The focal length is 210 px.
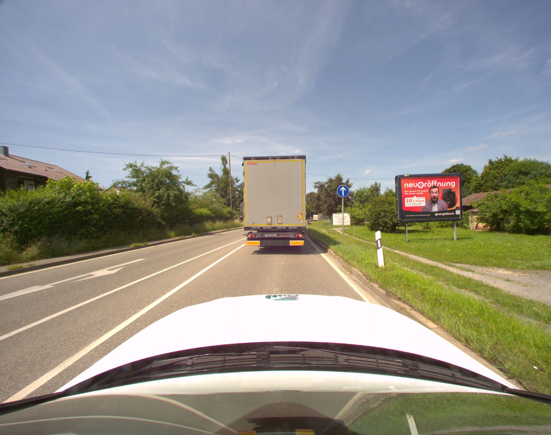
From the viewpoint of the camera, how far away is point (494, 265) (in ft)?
24.2

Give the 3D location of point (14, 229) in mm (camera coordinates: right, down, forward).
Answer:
(-9545, 475, 7442)

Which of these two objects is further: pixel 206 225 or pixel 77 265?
pixel 206 225

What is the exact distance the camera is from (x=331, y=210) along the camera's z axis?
3506cm

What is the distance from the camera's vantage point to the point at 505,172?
3651cm

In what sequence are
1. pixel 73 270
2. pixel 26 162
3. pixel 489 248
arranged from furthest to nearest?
1. pixel 26 162
2. pixel 489 248
3. pixel 73 270

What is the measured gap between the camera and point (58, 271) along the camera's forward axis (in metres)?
6.17

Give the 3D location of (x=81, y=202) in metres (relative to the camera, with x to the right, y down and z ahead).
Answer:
(-9.02, -0.64, 9.42)

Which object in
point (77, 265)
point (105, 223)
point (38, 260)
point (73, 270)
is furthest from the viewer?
point (105, 223)

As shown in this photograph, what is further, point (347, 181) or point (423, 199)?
point (347, 181)

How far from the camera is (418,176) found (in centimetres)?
1229

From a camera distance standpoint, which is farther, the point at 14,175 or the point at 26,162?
the point at 26,162

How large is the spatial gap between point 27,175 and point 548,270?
40.1 m

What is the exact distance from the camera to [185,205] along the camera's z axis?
1874cm

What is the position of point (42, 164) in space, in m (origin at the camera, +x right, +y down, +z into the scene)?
(-33.42, -7.21, 29.07)

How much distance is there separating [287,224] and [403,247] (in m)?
6.86

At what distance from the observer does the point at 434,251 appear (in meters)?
9.49

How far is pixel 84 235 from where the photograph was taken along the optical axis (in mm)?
9670

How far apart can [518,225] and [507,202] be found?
232 centimetres

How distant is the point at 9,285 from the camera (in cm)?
481

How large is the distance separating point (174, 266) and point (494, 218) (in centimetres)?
2260

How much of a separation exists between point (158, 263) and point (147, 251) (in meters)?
3.49

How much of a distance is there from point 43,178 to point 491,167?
69438 millimetres
